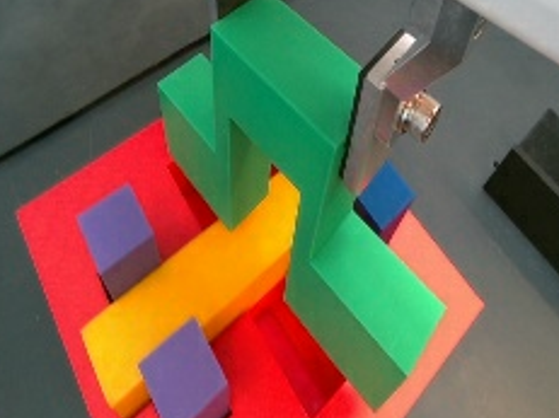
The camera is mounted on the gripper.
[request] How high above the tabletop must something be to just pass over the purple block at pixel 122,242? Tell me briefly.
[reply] Its top is 0.108 meters up.
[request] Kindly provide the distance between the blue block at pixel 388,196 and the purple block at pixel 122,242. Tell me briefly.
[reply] I'd say 0.148 meters.
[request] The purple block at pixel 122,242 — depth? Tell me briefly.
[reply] Looks like 0.195 meters.
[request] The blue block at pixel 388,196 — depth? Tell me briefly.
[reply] 0.220 meters.
